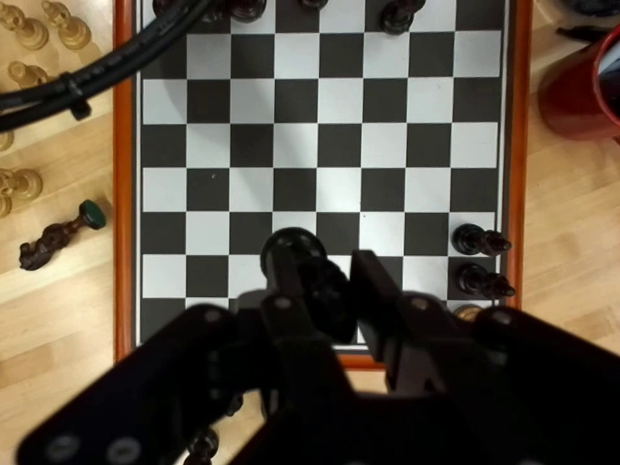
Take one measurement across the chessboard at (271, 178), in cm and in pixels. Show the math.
Real size ≈ 36.5 cm
Edge pixels: (116, 179), (521, 177)
Apparent size = √((521 − 116)² + (179 − 177)²) = 405 px
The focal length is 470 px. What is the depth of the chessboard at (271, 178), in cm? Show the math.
Distance = focal length × real size ÷ apparent size = 470 × 36.5 ÷ 405 = 42.4 cm
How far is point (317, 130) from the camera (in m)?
0.42
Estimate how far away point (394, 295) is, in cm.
13.3
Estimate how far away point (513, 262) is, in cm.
43.0
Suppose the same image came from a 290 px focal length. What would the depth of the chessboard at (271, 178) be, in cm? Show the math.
Distance = focal length × real size ÷ apparent size = 290 × 36.5 ÷ 405 = 26.1 cm
